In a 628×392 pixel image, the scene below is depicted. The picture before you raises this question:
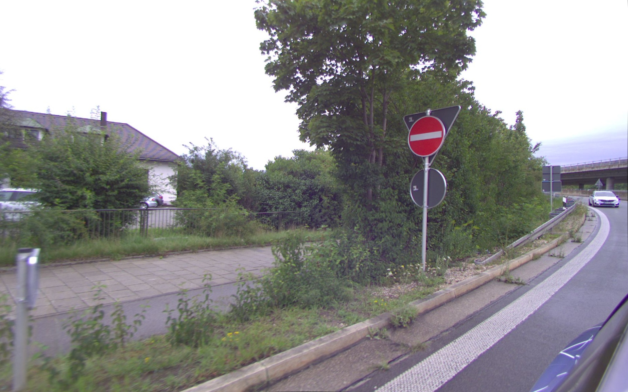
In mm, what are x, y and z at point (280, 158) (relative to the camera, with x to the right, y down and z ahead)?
(-1633, -1818, 18200)

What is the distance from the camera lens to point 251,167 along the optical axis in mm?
15871

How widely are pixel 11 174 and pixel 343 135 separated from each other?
296 inches

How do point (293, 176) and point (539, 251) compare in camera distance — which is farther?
point (293, 176)

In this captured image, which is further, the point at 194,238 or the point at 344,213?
the point at 194,238

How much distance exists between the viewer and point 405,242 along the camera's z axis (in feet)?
24.9

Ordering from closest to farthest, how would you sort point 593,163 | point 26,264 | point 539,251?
point 26,264 → point 539,251 → point 593,163

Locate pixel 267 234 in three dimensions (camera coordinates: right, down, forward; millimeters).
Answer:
(-1581, 1510, 12162)

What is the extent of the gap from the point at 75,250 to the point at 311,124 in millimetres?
5680

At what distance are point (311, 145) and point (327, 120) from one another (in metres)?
0.64

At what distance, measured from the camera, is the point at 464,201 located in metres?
9.40

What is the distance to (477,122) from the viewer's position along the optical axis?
1036 centimetres

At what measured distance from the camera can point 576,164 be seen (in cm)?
7249

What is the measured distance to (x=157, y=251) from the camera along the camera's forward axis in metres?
8.17

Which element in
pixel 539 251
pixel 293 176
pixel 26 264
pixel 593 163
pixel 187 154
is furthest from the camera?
pixel 593 163

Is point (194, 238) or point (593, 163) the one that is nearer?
point (194, 238)

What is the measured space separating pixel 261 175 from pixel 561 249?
1161 cm

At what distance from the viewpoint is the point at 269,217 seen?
1445 centimetres

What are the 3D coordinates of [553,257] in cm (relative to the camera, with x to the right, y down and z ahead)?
(588, 152, 783)

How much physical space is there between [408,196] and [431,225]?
1375 millimetres

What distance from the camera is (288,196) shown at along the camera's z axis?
15.7 m

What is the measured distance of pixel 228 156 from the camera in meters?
12.7

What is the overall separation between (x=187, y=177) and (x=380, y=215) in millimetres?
8617
